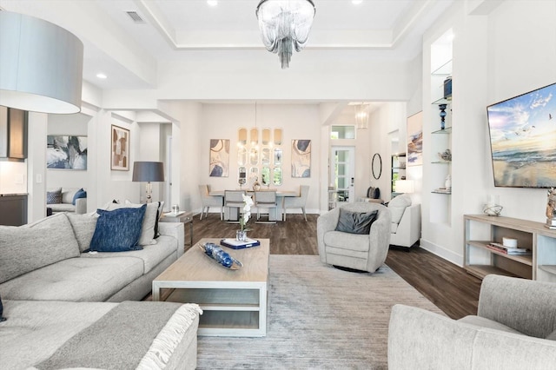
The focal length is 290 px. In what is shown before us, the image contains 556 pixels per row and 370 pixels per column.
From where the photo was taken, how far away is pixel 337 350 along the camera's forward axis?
1840 millimetres

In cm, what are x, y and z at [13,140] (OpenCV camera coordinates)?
(-324, -55, 359)

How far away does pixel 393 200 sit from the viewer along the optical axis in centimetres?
468

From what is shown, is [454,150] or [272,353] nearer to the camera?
[272,353]

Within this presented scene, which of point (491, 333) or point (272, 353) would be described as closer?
point (491, 333)

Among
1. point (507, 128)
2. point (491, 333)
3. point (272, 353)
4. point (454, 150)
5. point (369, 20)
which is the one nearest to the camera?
point (491, 333)

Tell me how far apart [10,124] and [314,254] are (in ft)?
13.8

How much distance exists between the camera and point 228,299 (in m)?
2.25

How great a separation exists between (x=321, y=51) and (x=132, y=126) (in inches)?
193

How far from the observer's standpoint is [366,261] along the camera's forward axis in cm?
331

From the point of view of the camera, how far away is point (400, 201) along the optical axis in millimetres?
4629

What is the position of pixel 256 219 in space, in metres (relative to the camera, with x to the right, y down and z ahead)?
(-0.56, 0.90, 7.73)

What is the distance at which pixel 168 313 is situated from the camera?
141 centimetres

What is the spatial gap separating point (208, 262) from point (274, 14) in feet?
7.88

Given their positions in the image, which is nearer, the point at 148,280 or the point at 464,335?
the point at 464,335

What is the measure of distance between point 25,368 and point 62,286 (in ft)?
3.12

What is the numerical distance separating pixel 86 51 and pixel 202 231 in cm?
352

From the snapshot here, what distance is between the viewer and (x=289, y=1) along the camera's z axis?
2789 millimetres

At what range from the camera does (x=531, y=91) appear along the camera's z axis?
9.26 ft

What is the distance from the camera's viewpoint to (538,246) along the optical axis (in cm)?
261

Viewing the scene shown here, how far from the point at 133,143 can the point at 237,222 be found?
324 cm

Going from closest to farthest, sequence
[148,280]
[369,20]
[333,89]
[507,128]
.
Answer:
1. [148,280]
2. [507,128]
3. [369,20]
4. [333,89]

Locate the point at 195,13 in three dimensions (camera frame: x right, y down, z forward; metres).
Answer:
(-1.21, -2.49, 4.27)
